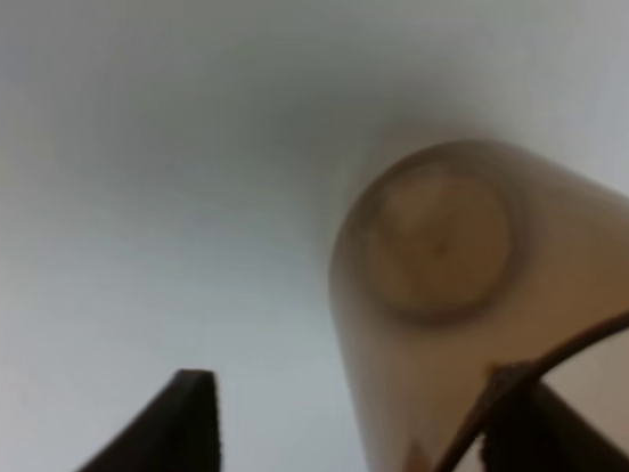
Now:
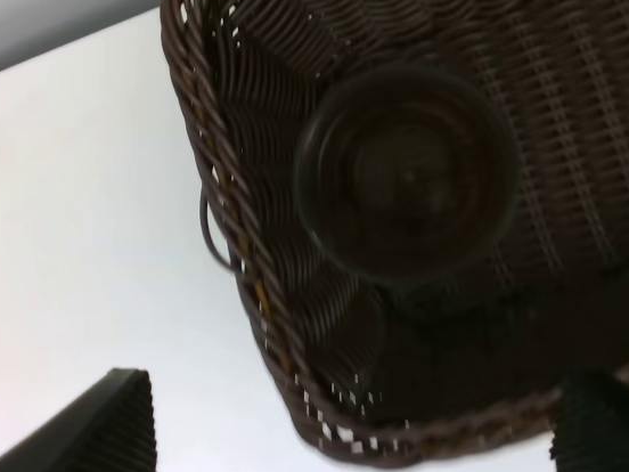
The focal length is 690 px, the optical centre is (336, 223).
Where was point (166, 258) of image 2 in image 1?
out of view
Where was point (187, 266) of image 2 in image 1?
out of view
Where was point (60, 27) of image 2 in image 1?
out of view
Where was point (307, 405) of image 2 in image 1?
out of view
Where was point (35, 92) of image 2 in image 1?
out of view
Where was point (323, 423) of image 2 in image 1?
out of view
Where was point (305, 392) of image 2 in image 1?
out of view
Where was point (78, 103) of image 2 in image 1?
out of view
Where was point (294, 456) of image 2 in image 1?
out of view
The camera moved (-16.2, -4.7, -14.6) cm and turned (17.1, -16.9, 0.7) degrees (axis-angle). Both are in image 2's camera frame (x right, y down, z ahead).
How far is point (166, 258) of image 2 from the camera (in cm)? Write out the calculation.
Same point in image 1: out of view, so can't triangulate
Depth ≈ 33.1 cm
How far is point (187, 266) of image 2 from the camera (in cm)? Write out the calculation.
Same point in image 1: out of view, so can't triangulate
Depth ≈ 32.9 cm
